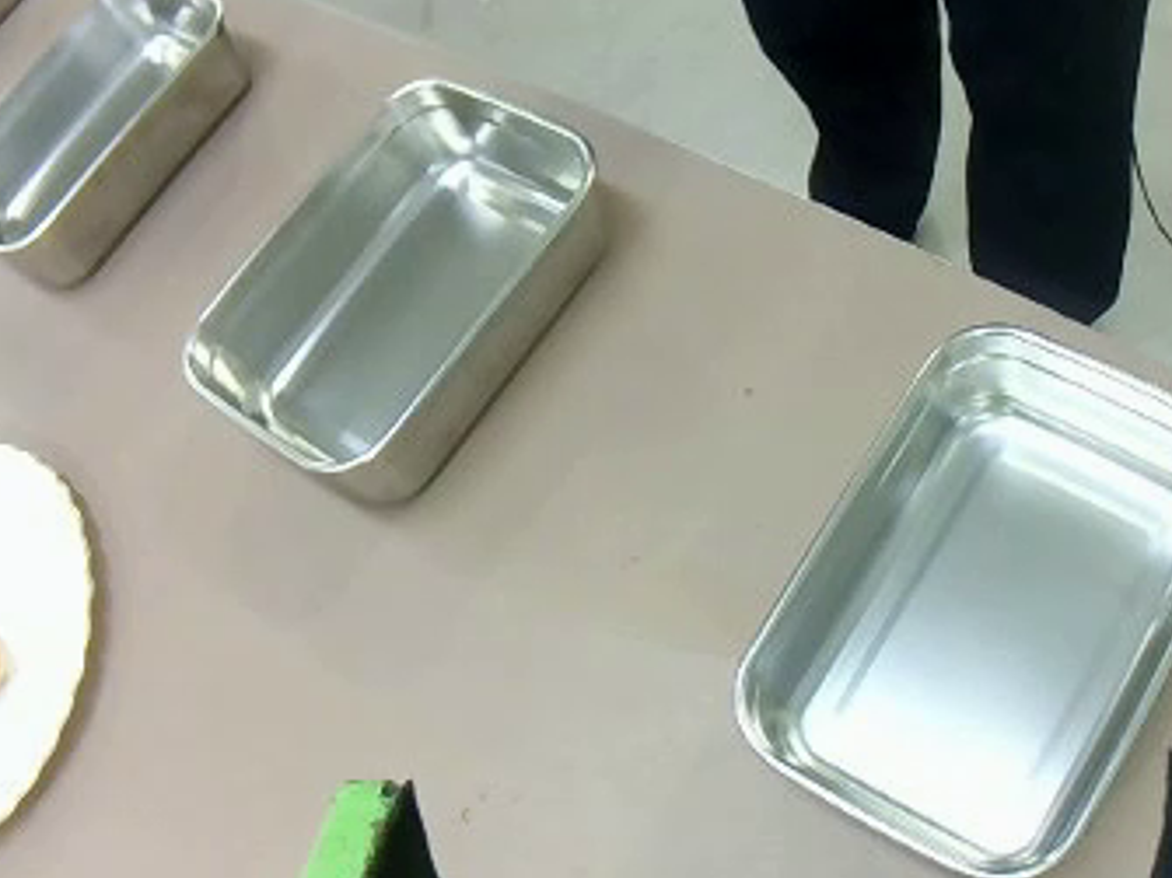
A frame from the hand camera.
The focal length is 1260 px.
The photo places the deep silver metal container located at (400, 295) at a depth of 0.575 m.
